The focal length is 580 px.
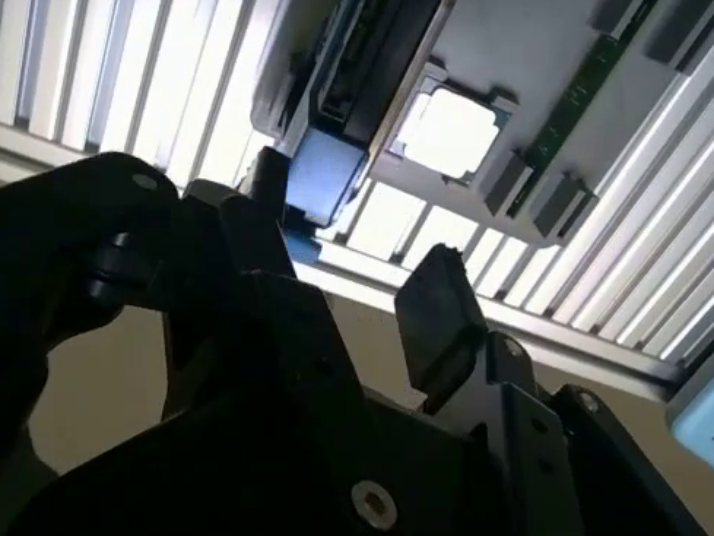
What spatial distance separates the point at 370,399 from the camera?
0.298 feet

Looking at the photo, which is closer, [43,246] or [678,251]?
[43,246]

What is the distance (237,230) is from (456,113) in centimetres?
23.1

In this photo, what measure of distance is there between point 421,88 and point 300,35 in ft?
0.228

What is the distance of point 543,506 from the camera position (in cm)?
7.9

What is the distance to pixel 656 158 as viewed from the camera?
349mm

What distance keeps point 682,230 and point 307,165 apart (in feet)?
0.983

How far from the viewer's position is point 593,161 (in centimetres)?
34.1

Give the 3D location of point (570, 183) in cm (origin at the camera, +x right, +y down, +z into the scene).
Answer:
(12.3, -4.9, 33.9)

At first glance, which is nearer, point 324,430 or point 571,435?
point 324,430

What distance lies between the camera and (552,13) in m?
0.296

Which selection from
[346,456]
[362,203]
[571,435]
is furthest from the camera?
[362,203]

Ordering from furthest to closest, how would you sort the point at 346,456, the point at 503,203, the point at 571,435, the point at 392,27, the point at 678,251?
the point at 678,251 → the point at 503,203 → the point at 392,27 → the point at 571,435 → the point at 346,456

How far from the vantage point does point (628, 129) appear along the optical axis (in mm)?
332

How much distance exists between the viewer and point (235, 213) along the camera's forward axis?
0.374 feet

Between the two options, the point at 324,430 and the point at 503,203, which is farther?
the point at 503,203

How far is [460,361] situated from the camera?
12.8 centimetres

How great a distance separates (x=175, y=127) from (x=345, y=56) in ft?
0.642

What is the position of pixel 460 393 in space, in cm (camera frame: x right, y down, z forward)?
(2.0, 2.5, 11.6)

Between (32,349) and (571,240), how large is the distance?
32.5 cm

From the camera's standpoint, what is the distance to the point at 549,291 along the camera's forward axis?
401mm

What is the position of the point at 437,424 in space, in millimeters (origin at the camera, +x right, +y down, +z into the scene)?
(13, 25, 95)

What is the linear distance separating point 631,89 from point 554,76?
44 mm
